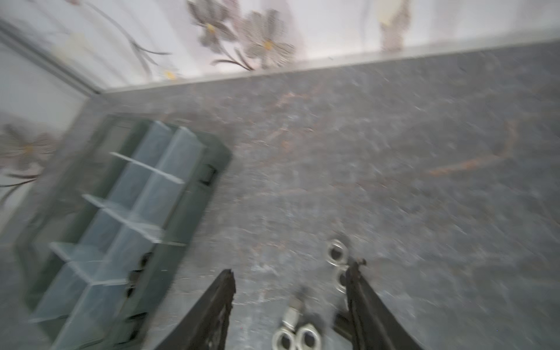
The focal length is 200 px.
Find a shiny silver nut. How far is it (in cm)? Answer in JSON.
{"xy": [308, 337], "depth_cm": 20.6}
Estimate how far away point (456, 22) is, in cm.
27.8
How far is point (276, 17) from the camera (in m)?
0.319
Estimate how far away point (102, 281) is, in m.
0.254
